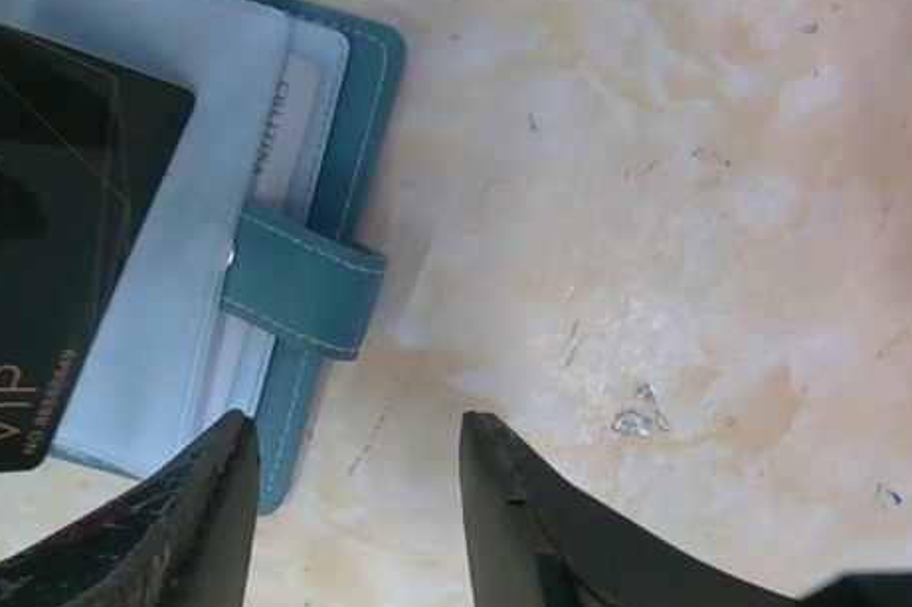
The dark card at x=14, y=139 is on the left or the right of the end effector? Left
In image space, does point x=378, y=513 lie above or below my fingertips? Below
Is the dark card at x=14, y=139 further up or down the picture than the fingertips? Up
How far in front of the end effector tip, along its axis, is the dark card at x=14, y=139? 32 mm
